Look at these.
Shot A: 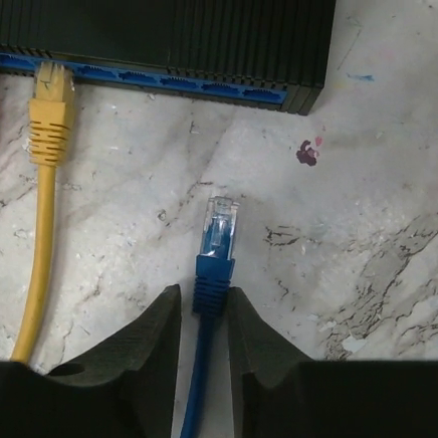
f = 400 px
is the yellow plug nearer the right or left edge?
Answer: Left
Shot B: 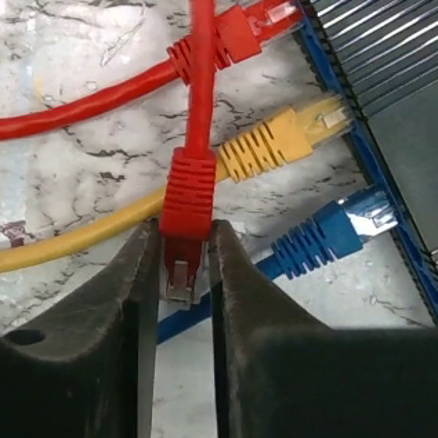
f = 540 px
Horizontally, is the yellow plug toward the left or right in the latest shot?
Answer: Right
